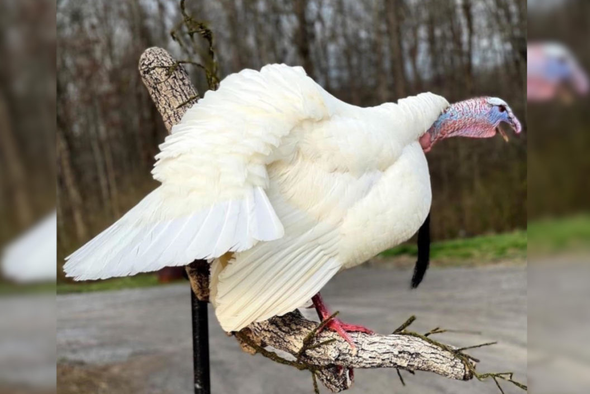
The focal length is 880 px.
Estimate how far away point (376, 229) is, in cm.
197.5
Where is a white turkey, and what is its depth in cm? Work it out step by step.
Position in the image: (284, 188)
Edges: (64, 266), (510, 110)
Apparent size = sqrt((510 - 64)**2 + (266 - 110)**2) = 472 px
Real size ~ 105.0 cm
Distance = focal length * real size / apparent size = 880 * 105.0 / 472 = 195.8 cm
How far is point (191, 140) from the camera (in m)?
1.919
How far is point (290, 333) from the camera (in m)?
2.032
